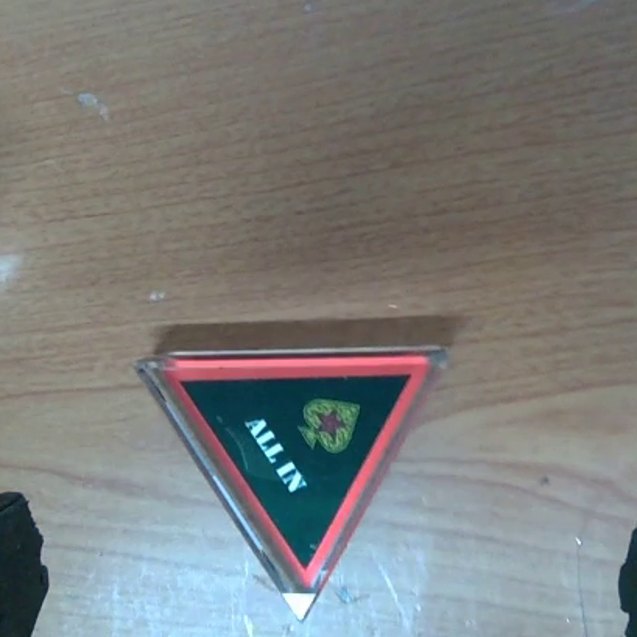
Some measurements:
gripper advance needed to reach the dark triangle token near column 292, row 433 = 40 millimeters
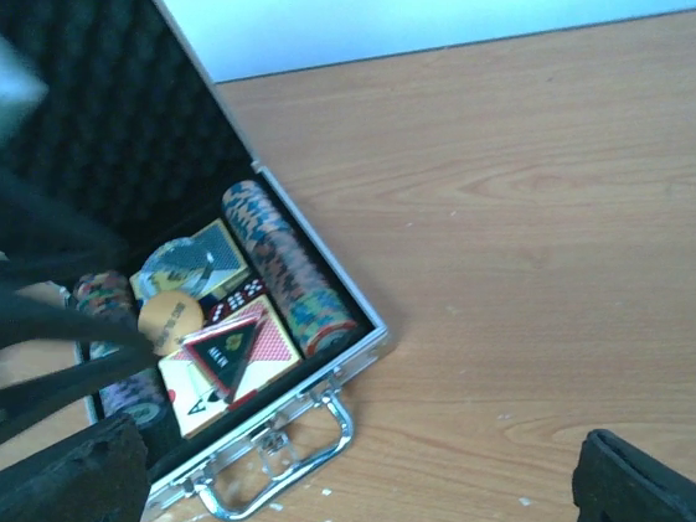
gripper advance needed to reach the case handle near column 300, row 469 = 141 millimeters
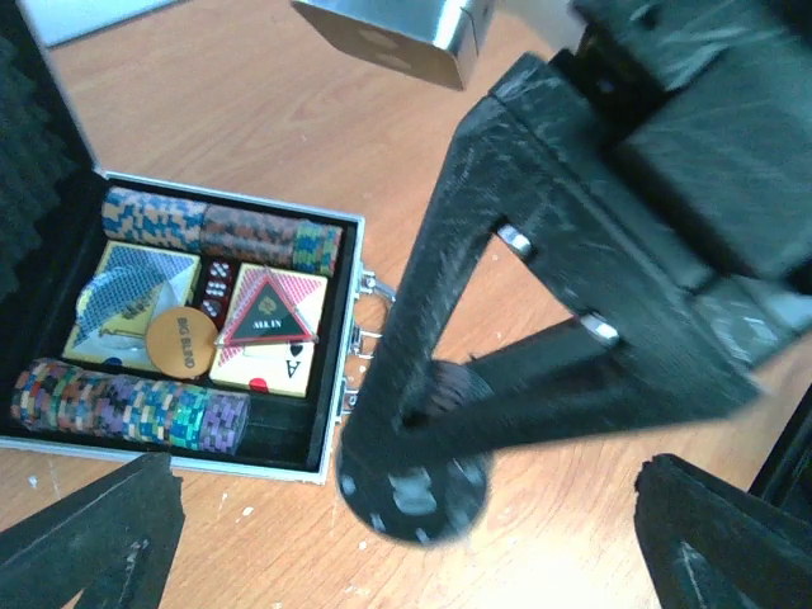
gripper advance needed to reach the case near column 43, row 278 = 230 millimeters
